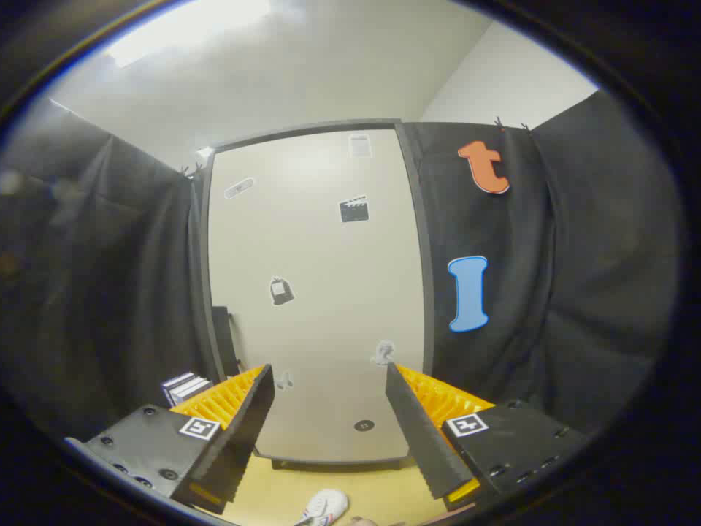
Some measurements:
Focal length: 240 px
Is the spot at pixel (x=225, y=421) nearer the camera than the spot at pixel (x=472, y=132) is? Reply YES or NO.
YES.
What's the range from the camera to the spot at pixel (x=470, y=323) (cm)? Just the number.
76.2
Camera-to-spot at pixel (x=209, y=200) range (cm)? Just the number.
37.7
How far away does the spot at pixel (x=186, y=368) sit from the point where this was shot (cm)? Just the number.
75.8
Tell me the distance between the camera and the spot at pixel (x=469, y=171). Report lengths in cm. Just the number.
78.9
